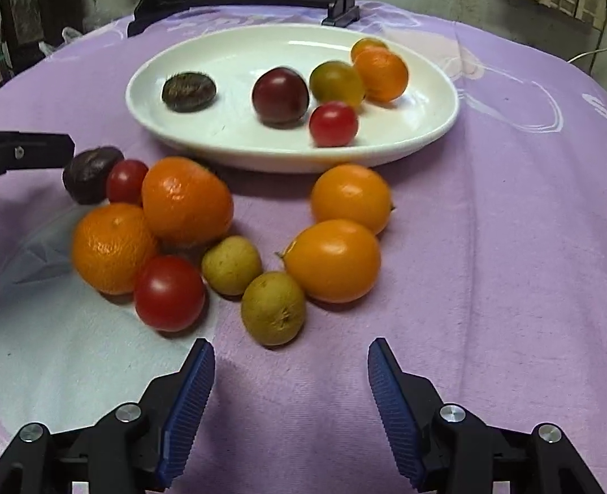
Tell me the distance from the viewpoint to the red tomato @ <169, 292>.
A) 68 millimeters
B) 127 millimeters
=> B
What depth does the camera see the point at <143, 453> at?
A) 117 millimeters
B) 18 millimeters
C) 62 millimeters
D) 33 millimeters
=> C
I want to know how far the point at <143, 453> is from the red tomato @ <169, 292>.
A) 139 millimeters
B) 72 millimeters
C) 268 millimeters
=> B
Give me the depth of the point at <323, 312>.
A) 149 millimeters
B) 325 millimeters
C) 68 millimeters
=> A
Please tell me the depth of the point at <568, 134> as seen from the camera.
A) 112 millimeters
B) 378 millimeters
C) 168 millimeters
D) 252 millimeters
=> D
